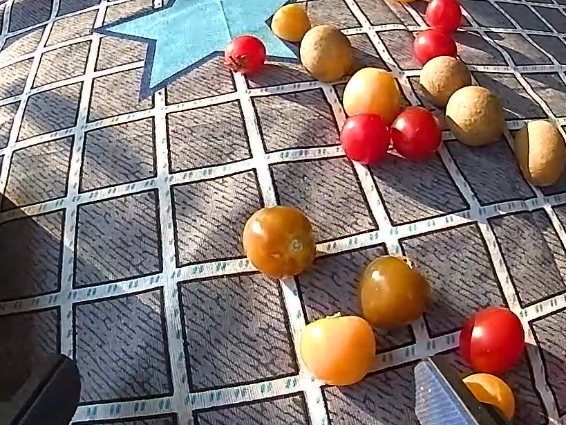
In a mirrored copy of this image, which would be further left, the brownish-yellow tomato at x=276, y=241 or the red tomato at x=491, y=338? Answer: the red tomato
After a horizontal flip of the picture, would the orange tomato at x=334, y=347 sit further to the right or left than the red tomato at x=491, y=338? Answer: right
Scanning this photo from bottom to top, which of the brownish-yellow tomato at x=276, y=241 or the orange tomato at x=334, y=347 do you reach last? Answer: the brownish-yellow tomato
